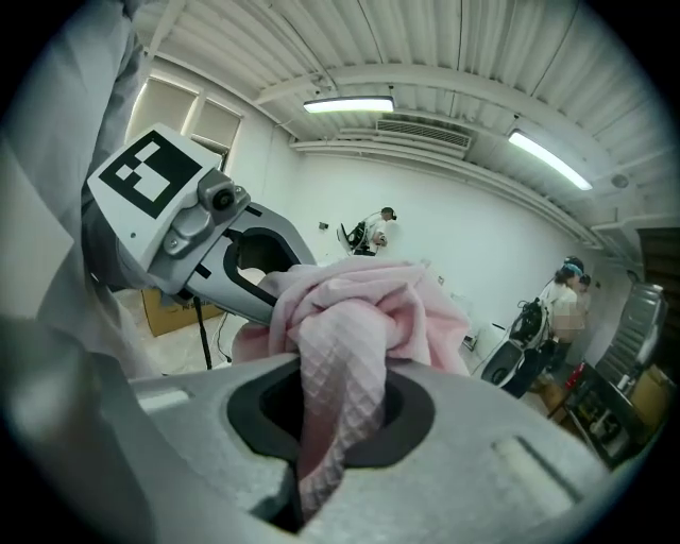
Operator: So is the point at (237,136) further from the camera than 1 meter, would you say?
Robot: Yes.
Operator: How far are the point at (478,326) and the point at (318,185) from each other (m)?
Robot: They're about 4.01 meters apart.
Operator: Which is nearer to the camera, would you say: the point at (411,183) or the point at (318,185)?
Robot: The point at (411,183) is closer.
